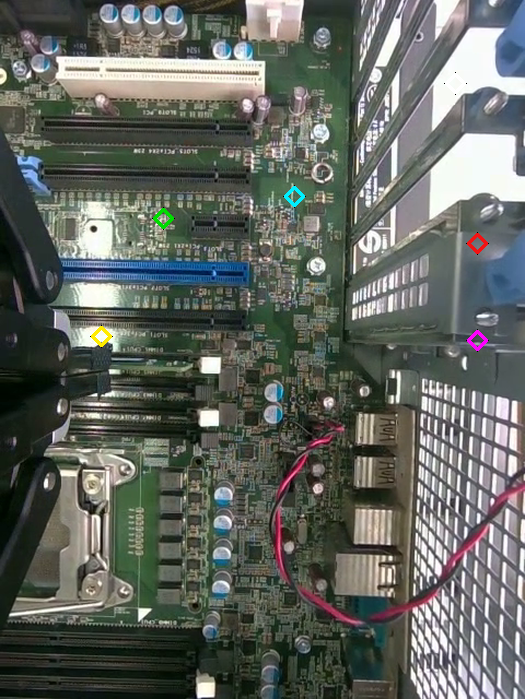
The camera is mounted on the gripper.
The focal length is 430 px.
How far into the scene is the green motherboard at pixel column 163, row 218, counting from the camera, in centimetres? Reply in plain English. The distance from the camera to the green motherboard at pixel column 163, row 218 comes out to 19 centimeters.
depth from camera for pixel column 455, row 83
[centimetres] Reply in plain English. The camera is separated from pixel column 455, row 83 by 9 centimeters.
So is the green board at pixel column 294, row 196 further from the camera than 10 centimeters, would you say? yes
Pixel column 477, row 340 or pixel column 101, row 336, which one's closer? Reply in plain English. Measured from the camera, the closer of pixel column 101, row 336 and pixel column 477, row 340 is pixel column 477, row 340.
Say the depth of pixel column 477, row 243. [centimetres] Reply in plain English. The distance from the camera to pixel column 477, row 243 is 8 centimeters.
